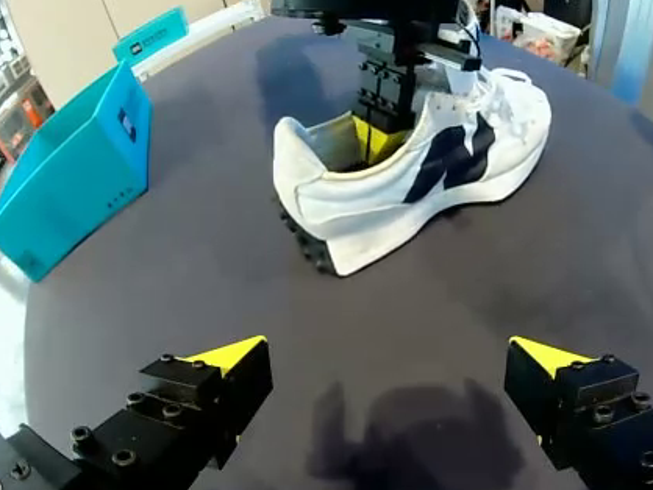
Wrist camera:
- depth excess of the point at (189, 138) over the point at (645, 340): 32.9 centimeters.
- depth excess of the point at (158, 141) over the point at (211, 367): 44.0 centimeters.
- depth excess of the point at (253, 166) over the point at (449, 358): 18.0 centimeters.
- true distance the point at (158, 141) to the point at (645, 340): 70.5 centimeters.
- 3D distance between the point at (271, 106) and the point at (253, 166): 13.7 centimeters.
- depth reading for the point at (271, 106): 46.9 centimeters.
